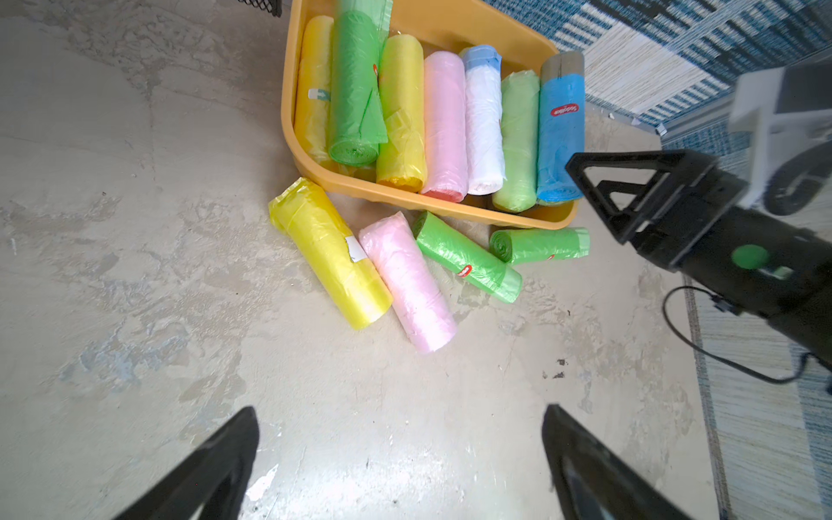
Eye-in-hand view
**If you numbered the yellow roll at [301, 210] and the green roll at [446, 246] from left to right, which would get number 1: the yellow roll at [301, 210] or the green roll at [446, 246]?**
the yellow roll

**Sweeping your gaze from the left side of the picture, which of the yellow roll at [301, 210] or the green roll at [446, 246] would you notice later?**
the green roll

